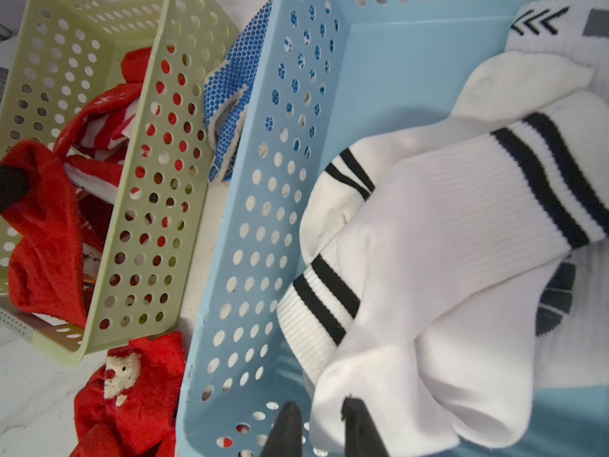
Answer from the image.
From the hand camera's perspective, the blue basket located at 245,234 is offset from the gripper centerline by 0.6 cm up.
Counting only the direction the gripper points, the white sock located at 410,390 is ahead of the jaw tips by 3.4 cm.
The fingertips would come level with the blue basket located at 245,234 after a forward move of 10.2 cm.
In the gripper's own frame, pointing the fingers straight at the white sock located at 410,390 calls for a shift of 3.9 cm to the right and 3.1 cm down.
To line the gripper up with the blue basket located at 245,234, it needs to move 4.4 cm to the left.
